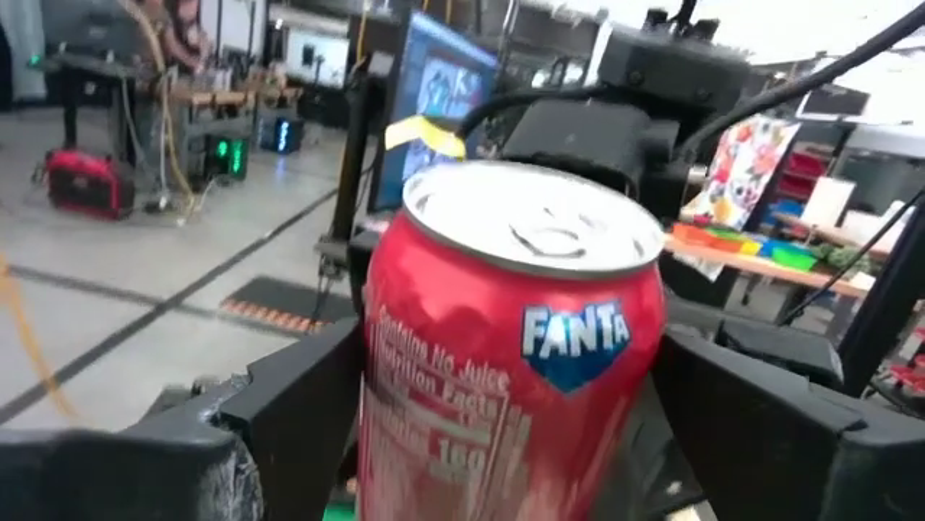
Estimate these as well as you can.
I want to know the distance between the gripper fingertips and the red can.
3.7cm
